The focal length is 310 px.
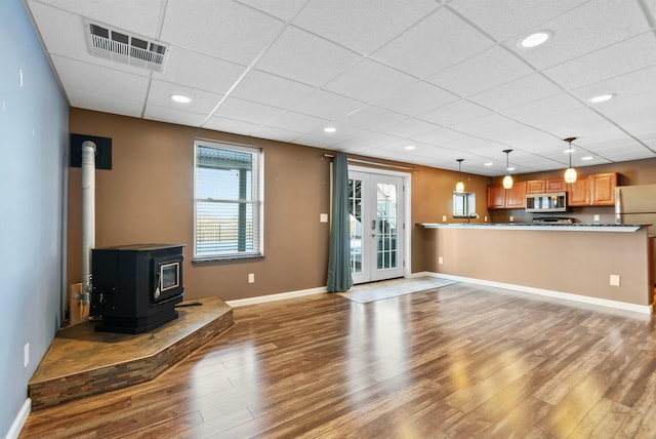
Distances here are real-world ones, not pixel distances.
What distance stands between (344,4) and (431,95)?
1.61 meters

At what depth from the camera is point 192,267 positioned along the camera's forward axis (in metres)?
4.09

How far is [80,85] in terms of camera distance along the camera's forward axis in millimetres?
2877

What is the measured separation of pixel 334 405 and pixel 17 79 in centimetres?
279

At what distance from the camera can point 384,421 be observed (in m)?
1.89

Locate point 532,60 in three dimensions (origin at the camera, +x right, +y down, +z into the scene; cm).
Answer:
(160, -125, 241)

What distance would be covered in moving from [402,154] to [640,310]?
13.3ft

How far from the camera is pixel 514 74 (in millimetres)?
2646

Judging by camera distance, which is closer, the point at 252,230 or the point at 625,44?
the point at 625,44

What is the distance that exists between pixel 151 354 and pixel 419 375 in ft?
6.96

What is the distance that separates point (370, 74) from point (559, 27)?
131cm

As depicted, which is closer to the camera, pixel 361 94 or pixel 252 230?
pixel 361 94

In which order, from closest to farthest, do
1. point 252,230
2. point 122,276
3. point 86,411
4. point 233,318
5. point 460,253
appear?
point 86,411 < point 122,276 < point 233,318 < point 252,230 < point 460,253

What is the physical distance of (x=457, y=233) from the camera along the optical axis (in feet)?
20.8

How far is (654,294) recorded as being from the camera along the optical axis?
15.4ft

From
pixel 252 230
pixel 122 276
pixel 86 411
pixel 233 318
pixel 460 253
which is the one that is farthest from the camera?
pixel 460 253

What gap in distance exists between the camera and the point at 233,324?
362 cm

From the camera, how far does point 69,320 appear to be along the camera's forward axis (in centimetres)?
319

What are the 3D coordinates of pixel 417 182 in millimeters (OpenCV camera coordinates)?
(1985, -828, 6816)

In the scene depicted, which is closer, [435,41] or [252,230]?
[435,41]

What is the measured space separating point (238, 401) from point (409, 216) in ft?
17.3

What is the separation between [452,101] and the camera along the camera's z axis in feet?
10.6

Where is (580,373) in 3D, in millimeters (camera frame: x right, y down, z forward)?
(2022, 1234, 2465)
